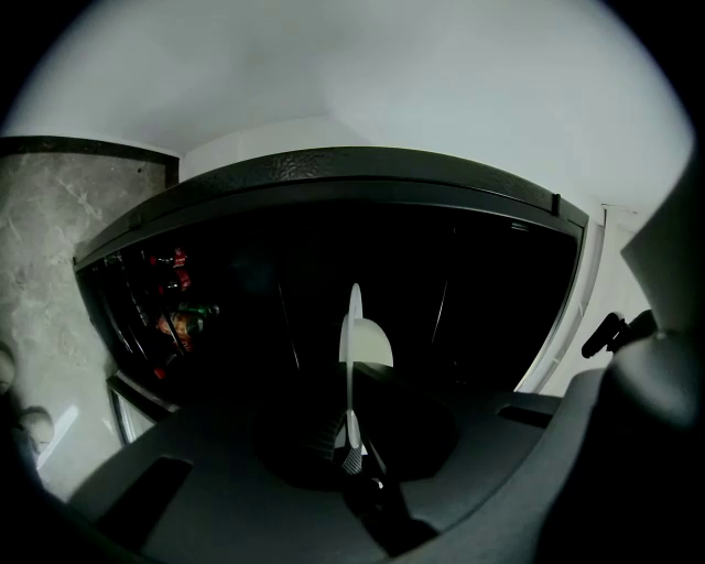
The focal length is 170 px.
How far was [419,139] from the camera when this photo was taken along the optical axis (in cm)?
40.2

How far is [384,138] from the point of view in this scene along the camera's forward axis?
0.402 m

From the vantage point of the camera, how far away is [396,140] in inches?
15.93

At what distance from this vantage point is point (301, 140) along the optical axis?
39.5 cm

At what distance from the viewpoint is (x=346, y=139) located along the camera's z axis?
1.317 feet

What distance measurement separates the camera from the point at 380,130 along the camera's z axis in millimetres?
392

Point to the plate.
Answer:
(375,345)
